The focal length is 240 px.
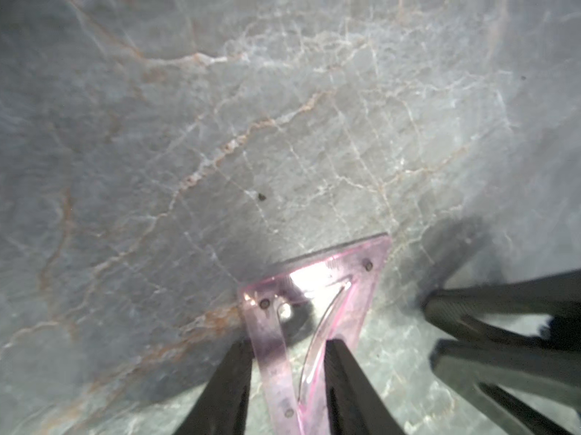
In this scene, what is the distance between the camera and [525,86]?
0.122 meters

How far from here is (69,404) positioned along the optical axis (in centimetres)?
8.1

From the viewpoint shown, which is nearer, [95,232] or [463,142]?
[95,232]

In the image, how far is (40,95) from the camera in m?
0.065

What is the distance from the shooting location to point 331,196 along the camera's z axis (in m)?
0.098

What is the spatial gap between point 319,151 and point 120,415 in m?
0.116

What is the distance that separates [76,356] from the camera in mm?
79

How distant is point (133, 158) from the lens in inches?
2.92

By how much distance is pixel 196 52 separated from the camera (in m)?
0.075

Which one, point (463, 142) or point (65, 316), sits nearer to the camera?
point (65, 316)

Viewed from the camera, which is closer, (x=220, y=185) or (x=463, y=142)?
(x=220, y=185)

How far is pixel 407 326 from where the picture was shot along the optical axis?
124mm

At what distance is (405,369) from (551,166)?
0.131 metres

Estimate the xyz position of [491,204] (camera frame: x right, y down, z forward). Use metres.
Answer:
(0.103, -0.006, 0.128)

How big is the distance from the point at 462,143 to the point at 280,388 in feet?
0.431

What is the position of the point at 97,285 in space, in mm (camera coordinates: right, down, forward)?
(-62, 21, 77)

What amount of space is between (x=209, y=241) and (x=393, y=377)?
0.113 meters
